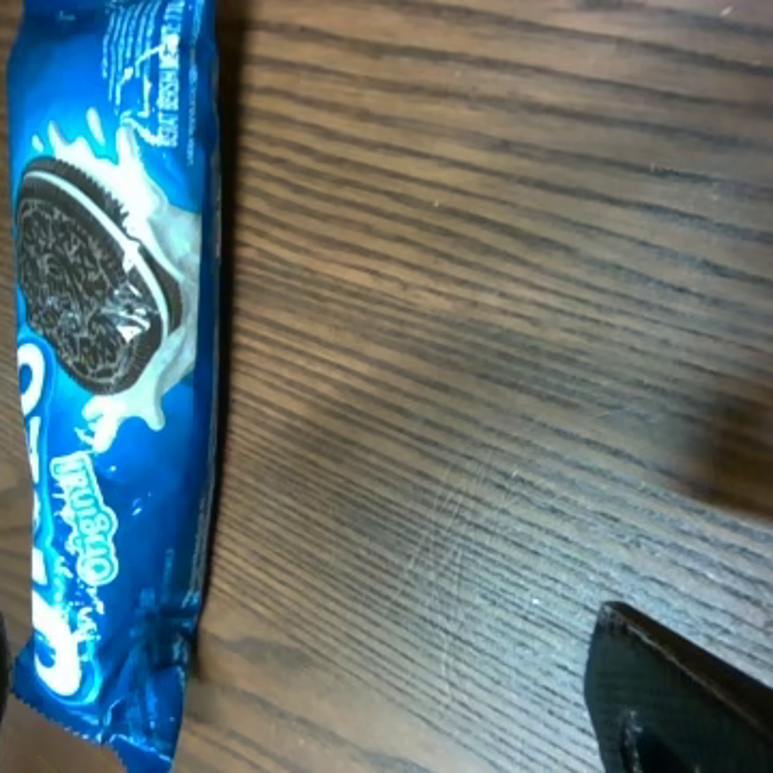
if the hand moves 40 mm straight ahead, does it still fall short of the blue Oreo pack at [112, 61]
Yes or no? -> Yes.
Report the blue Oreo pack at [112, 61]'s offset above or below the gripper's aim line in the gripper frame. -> Up 72 mm.
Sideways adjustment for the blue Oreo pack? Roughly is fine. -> Left 34 mm.
